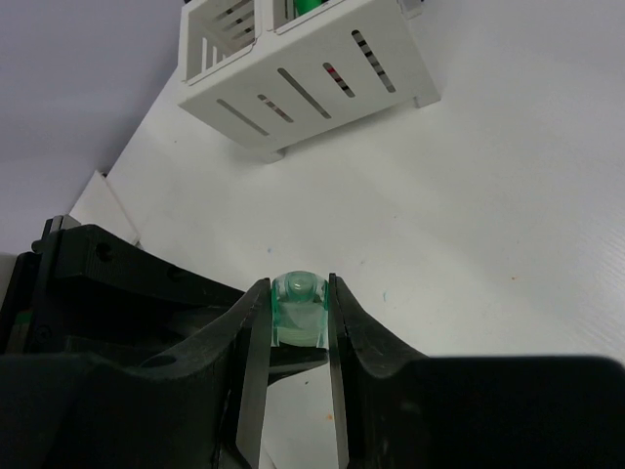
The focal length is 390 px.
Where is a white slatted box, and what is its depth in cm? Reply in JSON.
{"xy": [271, 78], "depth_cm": 29.4}
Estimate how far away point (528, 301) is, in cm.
27.0
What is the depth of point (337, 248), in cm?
35.8
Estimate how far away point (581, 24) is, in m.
0.29
